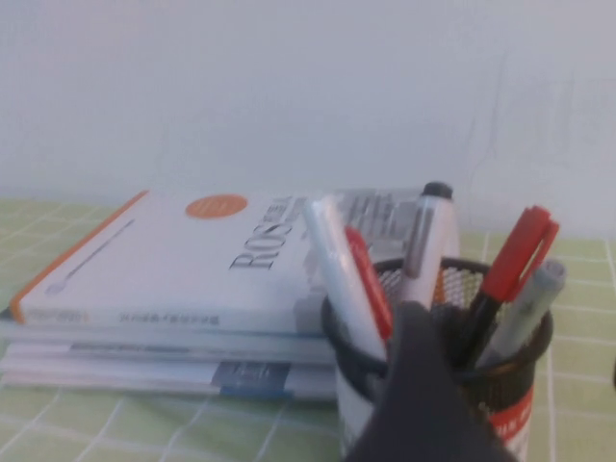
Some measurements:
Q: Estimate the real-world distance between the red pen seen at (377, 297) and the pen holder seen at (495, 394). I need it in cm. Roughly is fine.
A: About 6 cm.
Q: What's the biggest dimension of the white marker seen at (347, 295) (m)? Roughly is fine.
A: 0.07 m or so.
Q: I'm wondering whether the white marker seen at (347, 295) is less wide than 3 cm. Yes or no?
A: yes
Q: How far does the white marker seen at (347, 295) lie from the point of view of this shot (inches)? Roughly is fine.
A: I'd say 9 in.
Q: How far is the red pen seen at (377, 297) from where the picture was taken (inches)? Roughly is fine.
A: About 10 in from the camera.
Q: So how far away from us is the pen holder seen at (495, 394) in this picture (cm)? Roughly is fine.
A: I'd estimate 21 cm.
